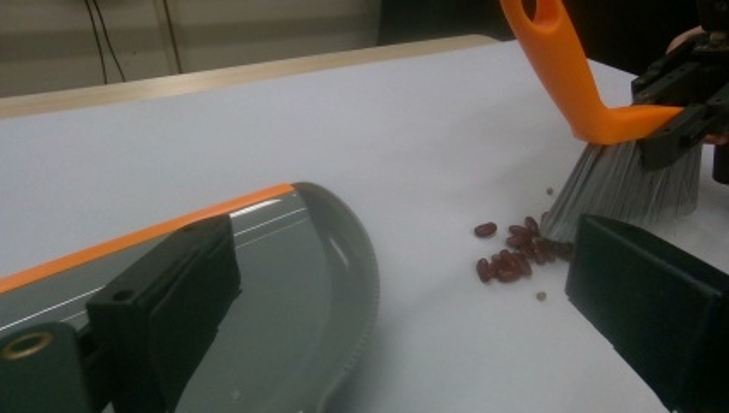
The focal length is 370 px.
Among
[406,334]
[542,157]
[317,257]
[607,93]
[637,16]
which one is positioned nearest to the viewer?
[406,334]

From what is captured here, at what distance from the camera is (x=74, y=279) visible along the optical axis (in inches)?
7.03

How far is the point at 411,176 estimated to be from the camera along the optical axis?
283 millimetres

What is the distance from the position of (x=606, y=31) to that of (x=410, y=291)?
0.965 metres

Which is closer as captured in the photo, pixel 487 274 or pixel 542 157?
pixel 487 274

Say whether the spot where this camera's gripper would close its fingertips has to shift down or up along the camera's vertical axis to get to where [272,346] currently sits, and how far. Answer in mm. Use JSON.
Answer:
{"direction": "down", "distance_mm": 56}

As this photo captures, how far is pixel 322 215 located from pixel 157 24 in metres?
1.322

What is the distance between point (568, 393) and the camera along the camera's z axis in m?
0.165

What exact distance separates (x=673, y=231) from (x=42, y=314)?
376mm

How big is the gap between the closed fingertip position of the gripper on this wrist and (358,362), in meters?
0.083

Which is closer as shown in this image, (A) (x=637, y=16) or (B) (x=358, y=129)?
(B) (x=358, y=129)

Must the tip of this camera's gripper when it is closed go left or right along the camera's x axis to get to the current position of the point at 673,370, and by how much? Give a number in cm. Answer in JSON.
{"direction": "right", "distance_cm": 4.2}

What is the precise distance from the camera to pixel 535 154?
326mm

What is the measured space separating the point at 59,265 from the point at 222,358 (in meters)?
0.099

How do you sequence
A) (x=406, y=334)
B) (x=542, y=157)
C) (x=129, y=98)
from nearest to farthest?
(x=406, y=334), (x=542, y=157), (x=129, y=98)

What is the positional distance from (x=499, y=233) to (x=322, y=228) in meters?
0.114

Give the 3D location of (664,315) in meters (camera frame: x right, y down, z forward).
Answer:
(0.052, 0.019, 0.064)

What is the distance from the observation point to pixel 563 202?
227 mm

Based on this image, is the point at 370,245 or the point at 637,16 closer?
the point at 370,245

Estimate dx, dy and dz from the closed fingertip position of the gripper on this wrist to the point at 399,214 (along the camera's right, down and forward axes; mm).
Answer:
(13, -2, 135)

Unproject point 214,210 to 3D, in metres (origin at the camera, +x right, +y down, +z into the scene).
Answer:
(-0.093, 0.002, 0.230)

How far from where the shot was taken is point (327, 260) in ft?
0.688

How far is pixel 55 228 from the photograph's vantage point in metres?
0.211

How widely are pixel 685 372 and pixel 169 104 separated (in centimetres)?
37.5

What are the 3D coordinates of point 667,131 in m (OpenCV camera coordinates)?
(0.169, -0.042, 0.207)

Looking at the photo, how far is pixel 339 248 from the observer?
0.217m

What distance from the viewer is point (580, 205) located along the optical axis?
223mm
